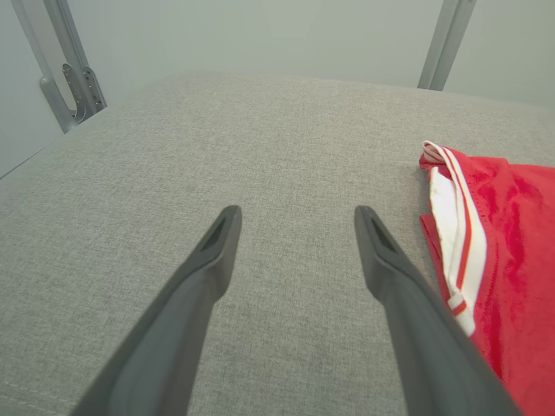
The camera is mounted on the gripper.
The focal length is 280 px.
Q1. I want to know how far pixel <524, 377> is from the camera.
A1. Roughly 5 inches.

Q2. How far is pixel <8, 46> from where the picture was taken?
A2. Roughly 26 inches.

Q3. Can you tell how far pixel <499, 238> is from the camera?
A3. Roughly 7 inches.

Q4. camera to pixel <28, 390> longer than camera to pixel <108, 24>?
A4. No.

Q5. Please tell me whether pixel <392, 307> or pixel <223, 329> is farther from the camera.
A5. Pixel <223, 329>.

